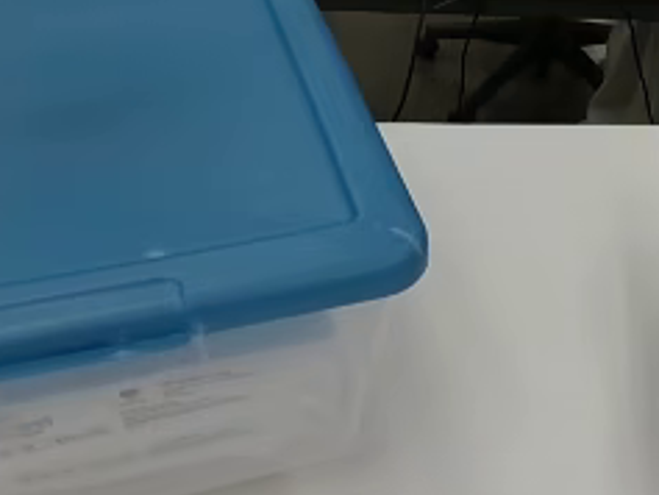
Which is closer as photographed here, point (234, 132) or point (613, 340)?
point (234, 132)

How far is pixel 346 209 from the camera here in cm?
37.2

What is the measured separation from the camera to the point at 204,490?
1.605ft

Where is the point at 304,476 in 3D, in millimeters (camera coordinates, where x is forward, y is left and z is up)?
(500, 15, -135)

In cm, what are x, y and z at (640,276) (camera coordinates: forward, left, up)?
(62.0, -22.4, -2.1)

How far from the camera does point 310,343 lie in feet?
1.325

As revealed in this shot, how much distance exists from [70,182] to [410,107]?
1.827 meters

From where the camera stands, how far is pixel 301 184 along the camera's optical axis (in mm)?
385

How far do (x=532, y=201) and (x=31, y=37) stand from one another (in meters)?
0.400

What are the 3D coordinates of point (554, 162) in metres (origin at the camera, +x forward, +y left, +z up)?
(0.722, -0.190, 0.072)

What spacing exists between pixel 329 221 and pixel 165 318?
0.271 feet

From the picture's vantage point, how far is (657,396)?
1.782 feet

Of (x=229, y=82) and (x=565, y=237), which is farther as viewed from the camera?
(x=565, y=237)

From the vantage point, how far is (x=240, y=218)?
0.371 meters

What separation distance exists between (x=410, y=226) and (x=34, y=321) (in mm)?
158

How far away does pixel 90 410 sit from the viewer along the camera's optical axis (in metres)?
0.391

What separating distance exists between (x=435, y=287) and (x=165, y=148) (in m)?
0.270

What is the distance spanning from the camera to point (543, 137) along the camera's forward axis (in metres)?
0.749

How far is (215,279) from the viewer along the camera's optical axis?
0.342 m

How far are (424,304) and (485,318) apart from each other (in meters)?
0.043
